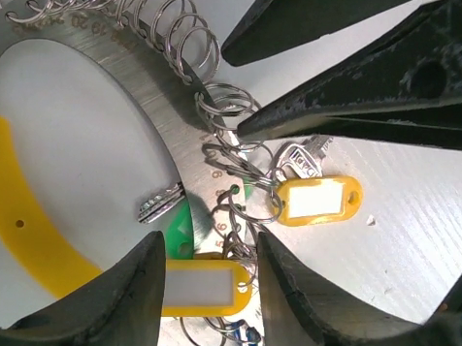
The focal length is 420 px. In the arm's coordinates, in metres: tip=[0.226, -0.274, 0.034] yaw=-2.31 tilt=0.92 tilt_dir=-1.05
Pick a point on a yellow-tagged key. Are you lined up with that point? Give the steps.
Yellow-tagged key: at (322, 199)
Going straight down, the gripper lands at: (187, 233)
Offset right in the image ~ 0.066 m
Offset up in the image ~ 0.013 m
Image right, in the arm's axes = (cos(yaw), sin(yaw)) = (cos(-2.31), sin(-2.31)) = (-0.674, -0.739)
Image up, in the arm's axes = (-sin(yaw), cos(yaw)) = (0.739, -0.674)
Move = offset right * image right + offset up * image up = 0.066 * (-0.674, -0.739) + 0.013 * (0.739, -0.674) = (-0.035, -0.058) m
Target = tip + move = (0.226, -0.274) + (-0.035, -0.058) = (0.191, -0.332) m
Length of the move = sqrt((-0.035)**2 + (-0.058)**2) = 0.068 m
Lined up (within 0.02 m)? 0.068 >= 0.02, so no
